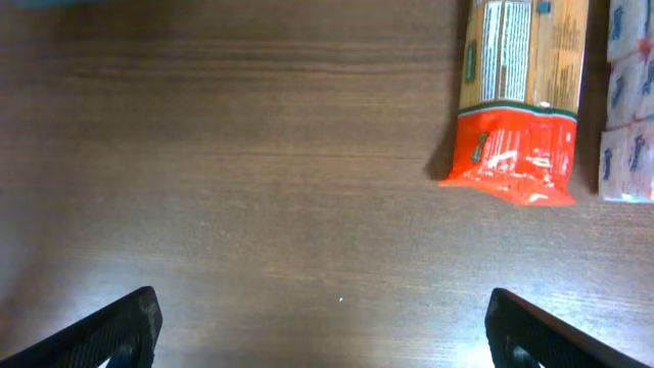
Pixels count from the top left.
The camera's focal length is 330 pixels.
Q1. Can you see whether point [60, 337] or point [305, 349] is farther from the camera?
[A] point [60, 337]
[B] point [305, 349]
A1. [B] point [305, 349]

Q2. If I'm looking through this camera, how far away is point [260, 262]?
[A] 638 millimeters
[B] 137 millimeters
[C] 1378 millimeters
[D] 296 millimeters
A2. [D] 296 millimeters

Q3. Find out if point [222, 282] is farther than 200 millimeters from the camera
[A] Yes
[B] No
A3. [A] Yes

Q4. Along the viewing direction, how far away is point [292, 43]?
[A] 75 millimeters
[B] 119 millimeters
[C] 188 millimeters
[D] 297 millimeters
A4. [D] 297 millimeters

